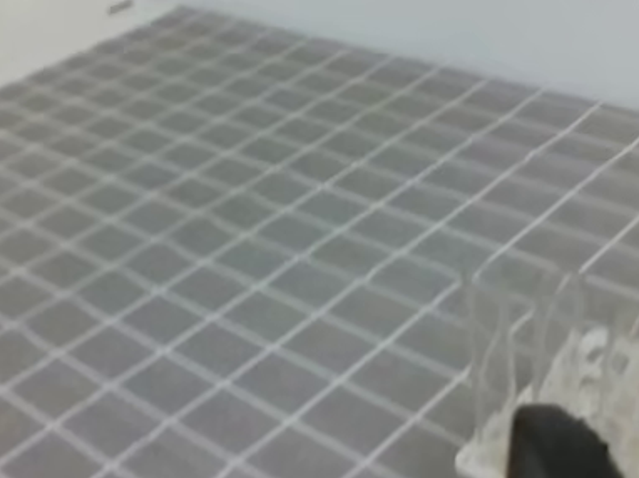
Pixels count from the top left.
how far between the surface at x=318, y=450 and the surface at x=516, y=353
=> 11.8 cm
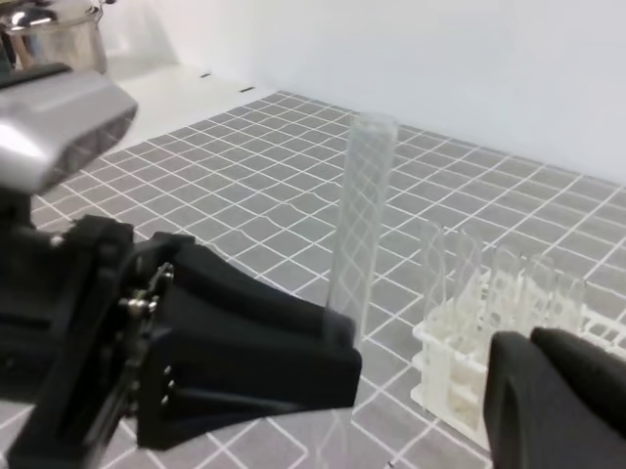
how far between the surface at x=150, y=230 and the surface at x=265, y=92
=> 47.1 cm
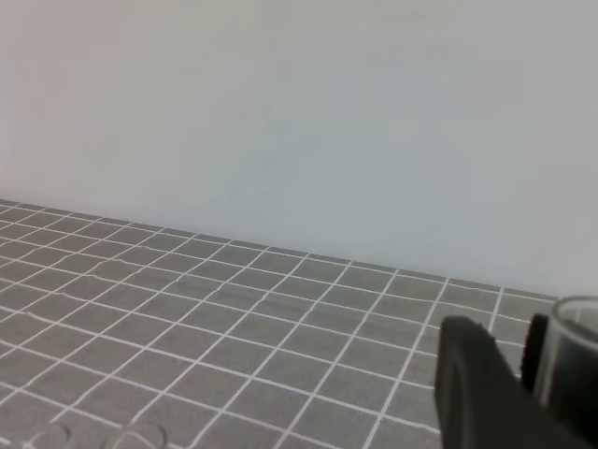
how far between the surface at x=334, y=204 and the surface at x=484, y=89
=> 17.1 cm
